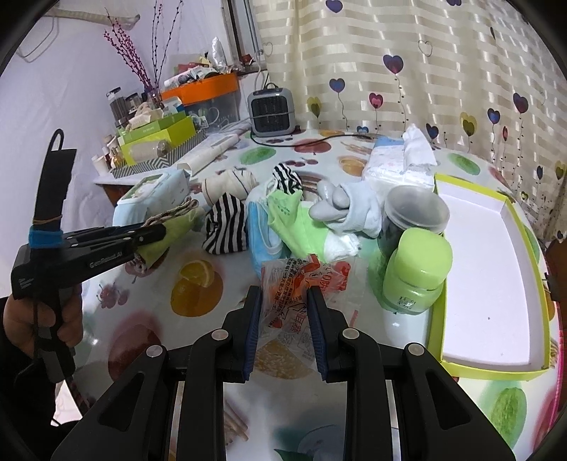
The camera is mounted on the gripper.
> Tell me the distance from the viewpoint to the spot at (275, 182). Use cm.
26.8
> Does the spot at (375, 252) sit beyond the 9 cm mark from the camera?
yes
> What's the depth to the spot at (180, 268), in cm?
24.6
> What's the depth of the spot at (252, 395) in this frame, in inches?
5.4
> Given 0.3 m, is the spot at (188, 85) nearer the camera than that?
no
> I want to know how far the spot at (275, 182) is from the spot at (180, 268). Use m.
0.160
